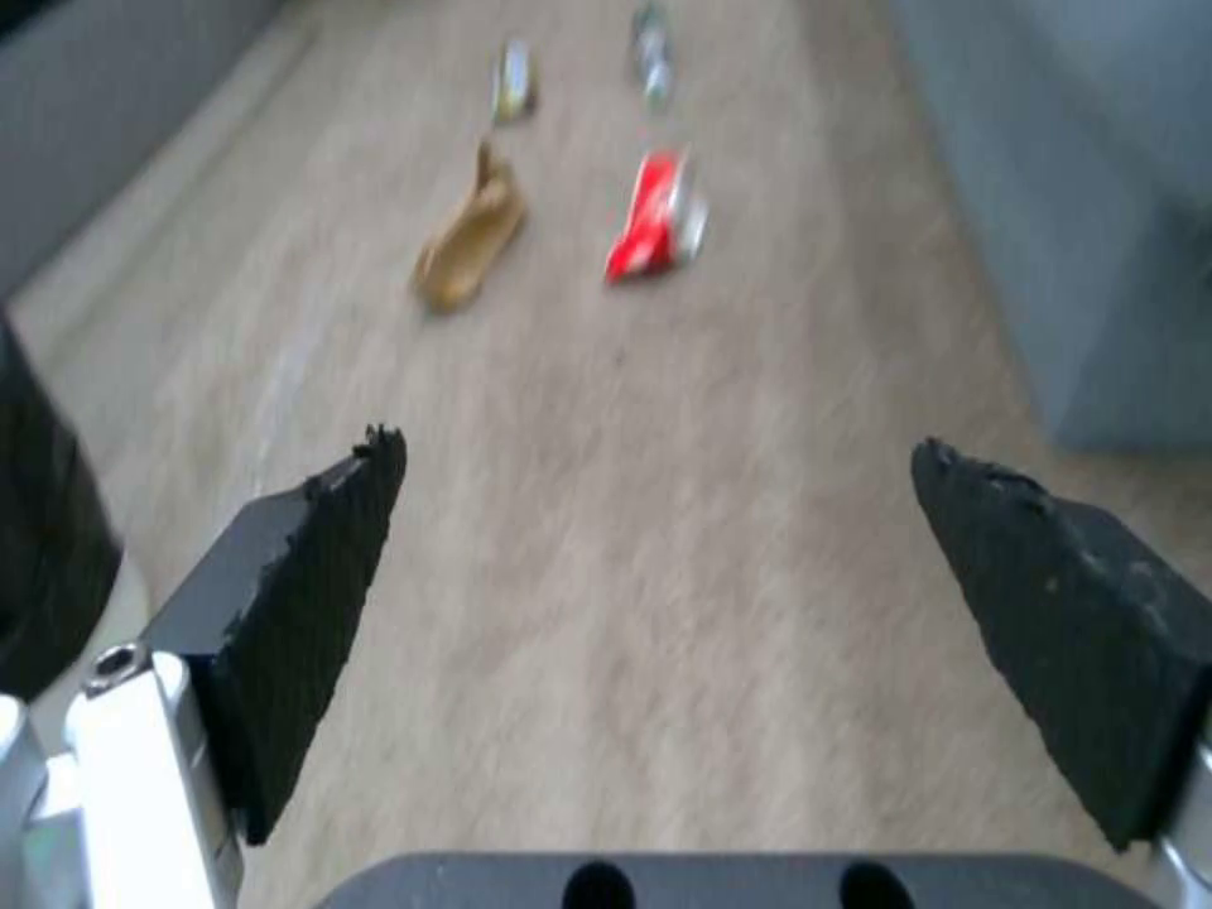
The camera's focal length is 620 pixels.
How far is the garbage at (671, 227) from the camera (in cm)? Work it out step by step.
Real size ≈ 8.6 cm
Endpoints: (629, 212), (702, 238)
Apparent size = √((702 − 629)² + (238 − 212)²) = 77 px
Depth = focal length × real size / apparent size = 620 × 8.6 / 77 = 69.2 cm
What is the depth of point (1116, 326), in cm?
40.4
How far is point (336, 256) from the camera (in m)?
0.800
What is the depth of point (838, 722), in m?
0.401
